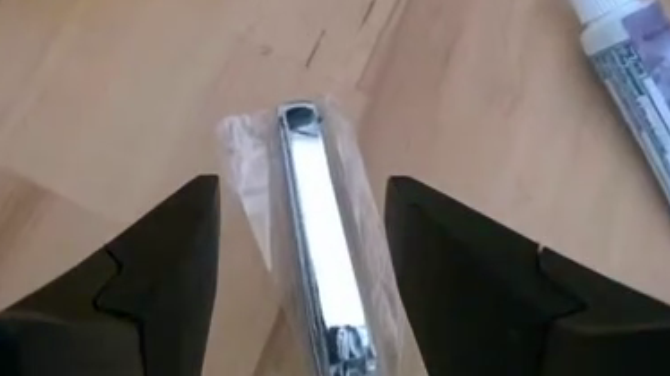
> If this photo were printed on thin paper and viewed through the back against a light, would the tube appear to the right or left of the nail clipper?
left
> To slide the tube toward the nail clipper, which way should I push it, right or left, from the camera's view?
left
